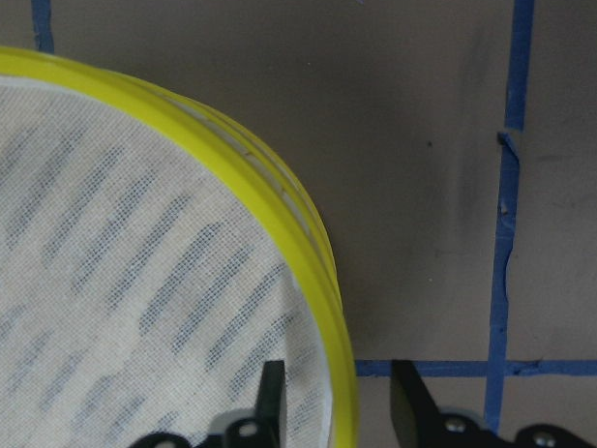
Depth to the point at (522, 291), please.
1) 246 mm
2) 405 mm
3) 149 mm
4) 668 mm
1

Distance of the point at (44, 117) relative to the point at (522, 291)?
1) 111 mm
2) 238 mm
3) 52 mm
2

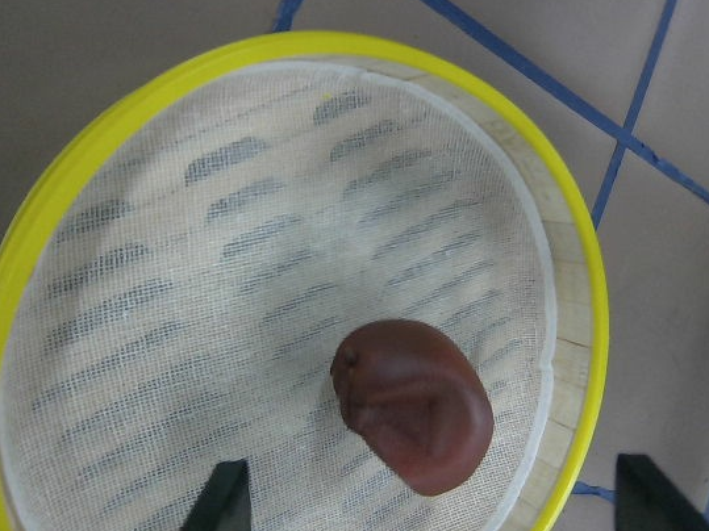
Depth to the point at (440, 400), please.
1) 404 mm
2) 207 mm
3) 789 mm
2

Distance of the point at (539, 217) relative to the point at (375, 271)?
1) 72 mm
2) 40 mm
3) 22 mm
1

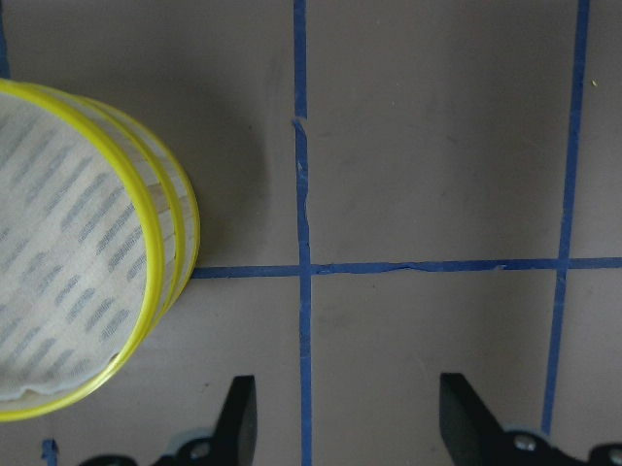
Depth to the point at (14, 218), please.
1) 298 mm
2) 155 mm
1

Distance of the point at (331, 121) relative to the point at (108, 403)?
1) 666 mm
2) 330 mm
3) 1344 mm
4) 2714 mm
2

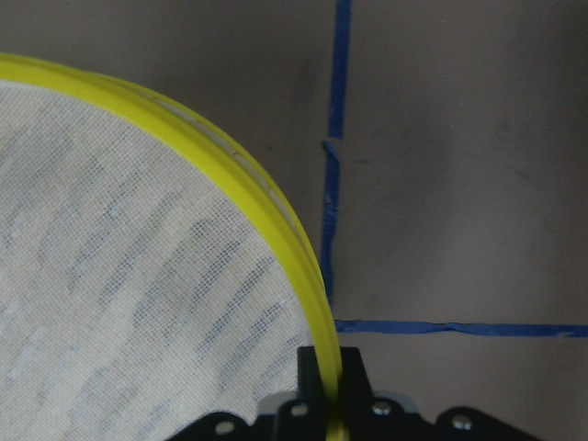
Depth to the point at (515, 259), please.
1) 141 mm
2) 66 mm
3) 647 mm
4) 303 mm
4

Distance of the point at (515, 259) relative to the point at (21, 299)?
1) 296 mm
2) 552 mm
1

